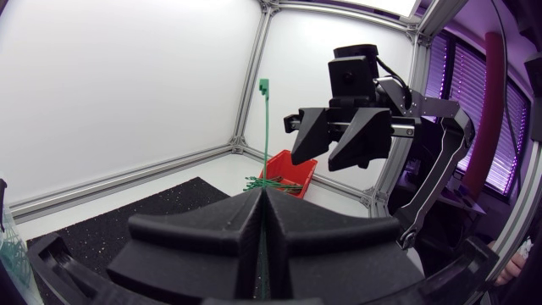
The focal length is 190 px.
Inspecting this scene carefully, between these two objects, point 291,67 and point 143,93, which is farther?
point 291,67

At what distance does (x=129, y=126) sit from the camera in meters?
0.46

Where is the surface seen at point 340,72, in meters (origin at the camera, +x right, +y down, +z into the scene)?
(0.084, -0.072, 0.190)

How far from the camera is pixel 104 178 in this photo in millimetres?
395

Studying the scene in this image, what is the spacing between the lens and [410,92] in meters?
0.23

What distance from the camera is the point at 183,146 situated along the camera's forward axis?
27.18 inches

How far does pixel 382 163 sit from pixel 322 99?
1.228ft

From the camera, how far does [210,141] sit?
82.7cm

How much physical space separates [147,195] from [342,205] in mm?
674

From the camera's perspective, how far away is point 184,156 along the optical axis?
0.69 metres

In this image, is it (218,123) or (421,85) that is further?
(218,123)

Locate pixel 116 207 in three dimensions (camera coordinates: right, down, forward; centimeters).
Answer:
(-37.6, 17.9, 36.2)

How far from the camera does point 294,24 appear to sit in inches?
30.27

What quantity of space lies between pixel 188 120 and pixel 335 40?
2.251ft

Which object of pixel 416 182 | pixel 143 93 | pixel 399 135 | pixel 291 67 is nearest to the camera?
pixel 399 135

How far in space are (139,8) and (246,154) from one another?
2.545 ft

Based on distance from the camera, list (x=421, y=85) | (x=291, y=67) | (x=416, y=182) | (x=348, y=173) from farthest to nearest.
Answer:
(x=416, y=182) > (x=291, y=67) > (x=348, y=173) > (x=421, y=85)

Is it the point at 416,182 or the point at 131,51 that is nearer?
the point at 131,51

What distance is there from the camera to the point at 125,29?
0.34 metres

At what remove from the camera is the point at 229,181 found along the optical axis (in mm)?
669

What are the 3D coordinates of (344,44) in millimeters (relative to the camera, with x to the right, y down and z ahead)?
(342, -395, 689)

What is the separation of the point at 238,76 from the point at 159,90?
1.343 ft

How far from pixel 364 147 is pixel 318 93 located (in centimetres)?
65.9
